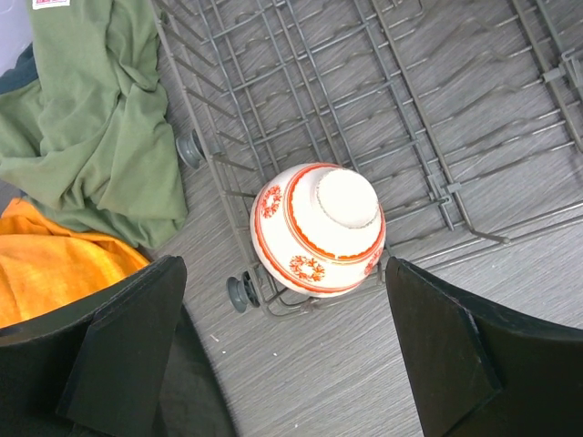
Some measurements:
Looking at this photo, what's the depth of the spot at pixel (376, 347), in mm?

Approximately 332 mm.

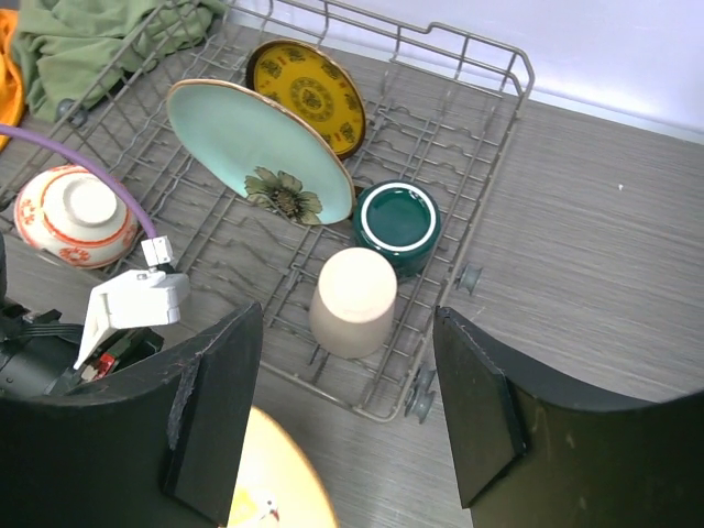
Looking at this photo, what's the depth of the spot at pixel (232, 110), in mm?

Approximately 376 mm.

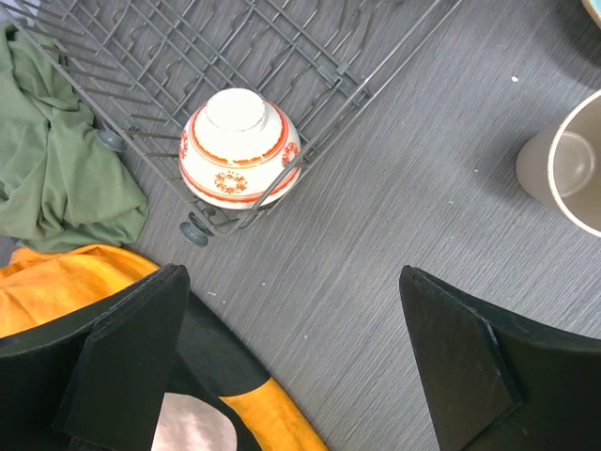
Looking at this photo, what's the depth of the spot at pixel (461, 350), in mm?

Approximately 94 mm.

